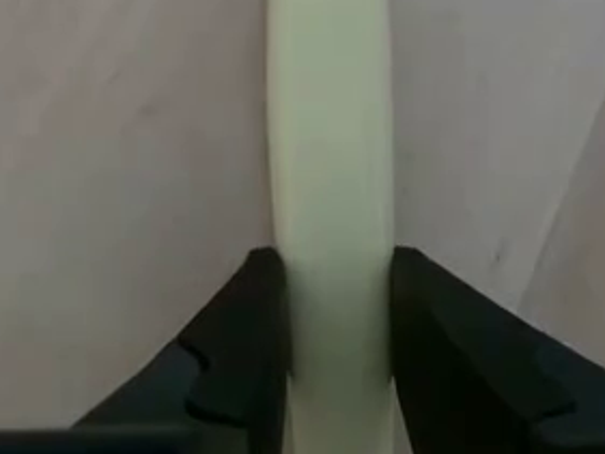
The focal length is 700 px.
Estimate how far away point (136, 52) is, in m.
0.112
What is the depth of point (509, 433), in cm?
6.1
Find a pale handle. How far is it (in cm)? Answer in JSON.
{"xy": [328, 80], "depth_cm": 10.3}
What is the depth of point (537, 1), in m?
0.118
